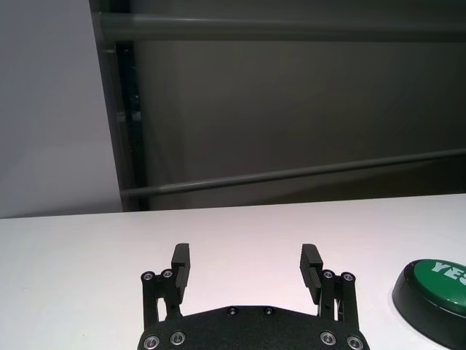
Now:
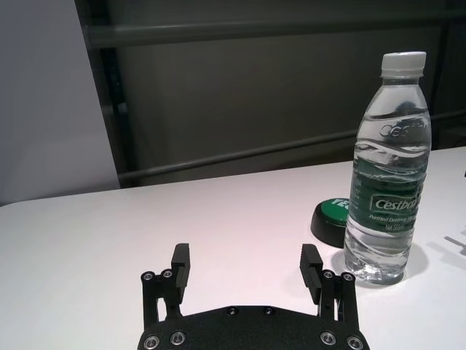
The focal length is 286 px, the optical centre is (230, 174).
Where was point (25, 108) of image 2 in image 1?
out of view
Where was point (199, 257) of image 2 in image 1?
hidden
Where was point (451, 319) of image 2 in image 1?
out of view
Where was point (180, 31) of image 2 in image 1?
[209, 26]
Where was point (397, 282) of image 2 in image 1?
out of view
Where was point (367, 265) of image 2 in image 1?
out of view
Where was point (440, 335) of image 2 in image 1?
out of view
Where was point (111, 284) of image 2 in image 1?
out of view
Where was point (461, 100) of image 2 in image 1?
out of view
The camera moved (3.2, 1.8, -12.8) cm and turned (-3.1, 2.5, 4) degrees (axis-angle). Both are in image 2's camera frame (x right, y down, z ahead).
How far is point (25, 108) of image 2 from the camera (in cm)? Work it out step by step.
Same point in image 1: out of view, so can't triangulate
Depth ≈ 53.3 cm
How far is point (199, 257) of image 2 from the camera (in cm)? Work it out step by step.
Same point in image 1: hidden, so can't triangulate
Depth ≈ 37.5 cm
